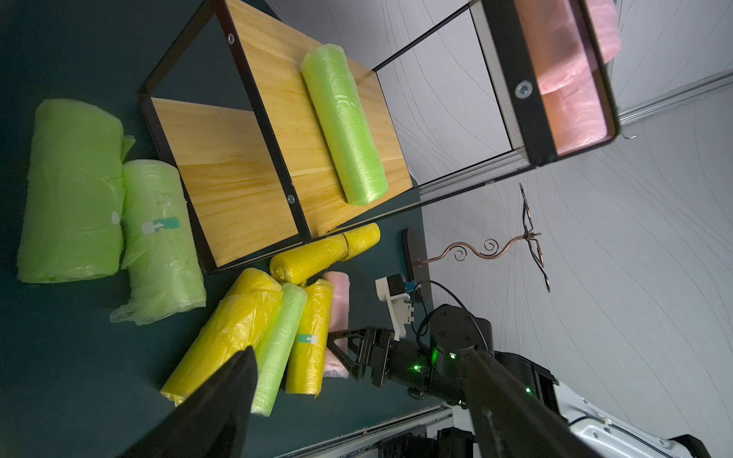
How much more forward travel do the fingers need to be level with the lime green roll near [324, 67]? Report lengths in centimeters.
21.0
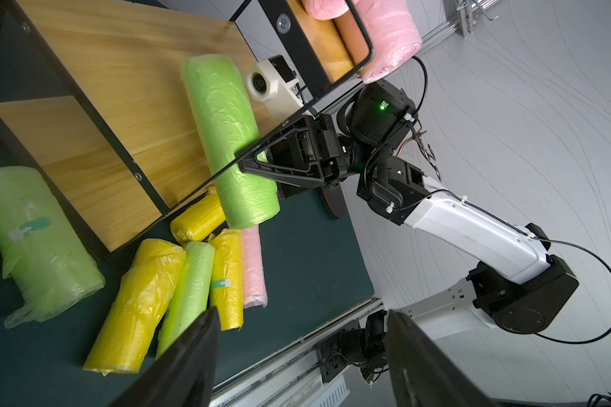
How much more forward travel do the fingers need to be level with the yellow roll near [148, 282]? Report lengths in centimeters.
14.5
